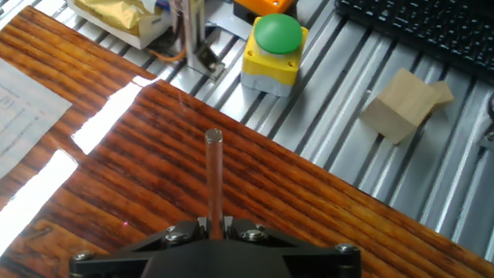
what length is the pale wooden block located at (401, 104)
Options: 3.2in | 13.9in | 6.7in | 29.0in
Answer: 3.2in
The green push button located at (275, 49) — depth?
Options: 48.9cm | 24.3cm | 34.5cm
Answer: 48.9cm
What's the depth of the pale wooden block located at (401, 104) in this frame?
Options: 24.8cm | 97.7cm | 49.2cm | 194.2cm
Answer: 49.2cm
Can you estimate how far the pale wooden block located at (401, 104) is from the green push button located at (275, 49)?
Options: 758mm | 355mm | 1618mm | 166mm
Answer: 166mm
